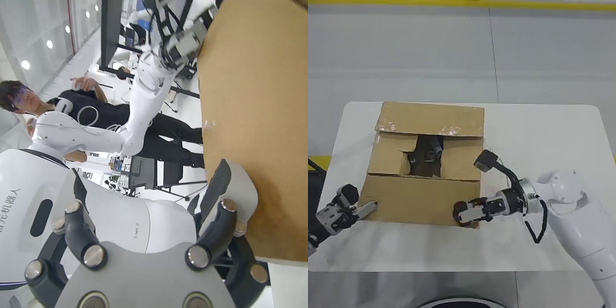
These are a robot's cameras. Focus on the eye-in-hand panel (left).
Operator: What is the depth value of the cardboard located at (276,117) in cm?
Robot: 8.9
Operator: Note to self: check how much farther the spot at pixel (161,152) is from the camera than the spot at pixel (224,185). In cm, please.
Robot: 88.8
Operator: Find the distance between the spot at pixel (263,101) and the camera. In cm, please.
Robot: 10.0
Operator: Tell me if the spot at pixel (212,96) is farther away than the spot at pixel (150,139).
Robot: no
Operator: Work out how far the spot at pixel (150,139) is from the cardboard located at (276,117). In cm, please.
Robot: 85.3
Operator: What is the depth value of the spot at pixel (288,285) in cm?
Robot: 17.7
